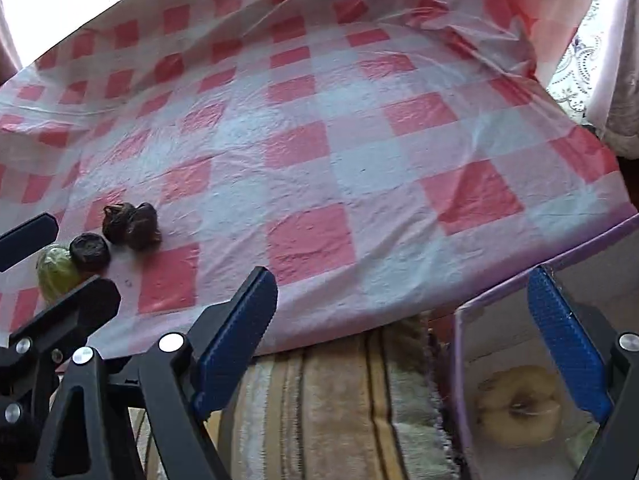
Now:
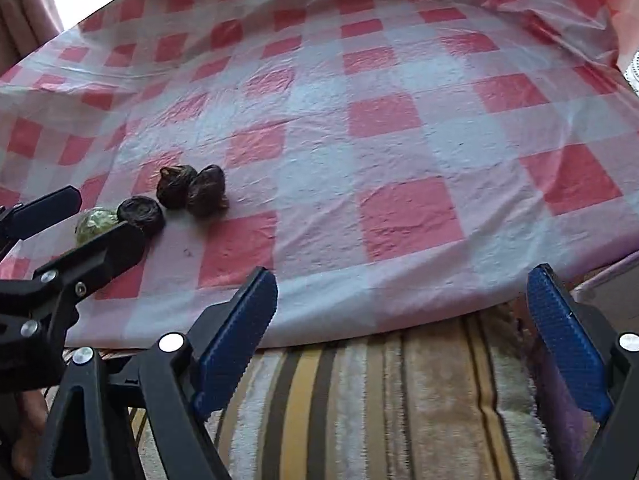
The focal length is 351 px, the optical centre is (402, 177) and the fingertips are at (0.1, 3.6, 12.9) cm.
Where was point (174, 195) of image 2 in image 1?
[116, 231]
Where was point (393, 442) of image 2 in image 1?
[287, 447]
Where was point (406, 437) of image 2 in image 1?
[299, 443]
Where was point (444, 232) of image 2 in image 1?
[339, 256]
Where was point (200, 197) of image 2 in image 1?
[136, 233]
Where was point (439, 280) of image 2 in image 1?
[332, 302]
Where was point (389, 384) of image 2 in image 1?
[287, 396]
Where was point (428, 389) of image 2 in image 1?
[321, 401]
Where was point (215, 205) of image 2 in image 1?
[148, 239]
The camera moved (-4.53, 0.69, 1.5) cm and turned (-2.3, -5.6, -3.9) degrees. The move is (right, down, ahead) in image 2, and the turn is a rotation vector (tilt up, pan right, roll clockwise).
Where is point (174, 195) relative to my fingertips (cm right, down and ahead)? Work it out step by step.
Match in image 1: (116, 231)
Lens distortion: too large to triangulate
Depth by eye ≈ 23.2 cm
Right of the camera ≈ -17.8 cm
Down from the camera ≈ 1.4 cm
Offset = (right, down, depth) - fingertips = (-17.8, 1.4, 23.2) - (0.1, 3.6, 12.9) = (-17.9, -2.2, 10.3) cm
Is that point where the fingertips would close? no
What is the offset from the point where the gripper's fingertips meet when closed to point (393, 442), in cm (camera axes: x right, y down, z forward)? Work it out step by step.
Match in image 1: (287, 447)
Lens distortion: too large to triangulate
Depth by eye ≈ 11.4 cm
Right of the camera ≈ -0.4 cm
Down from the camera ≈ 10.9 cm
Offset = (right, down, depth) - fingertips = (-0.4, 10.9, 11.4) - (0.1, 3.6, 12.9) = (-0.5, 7.3, -1.5) cm
Is that point where the fingertips would close? no
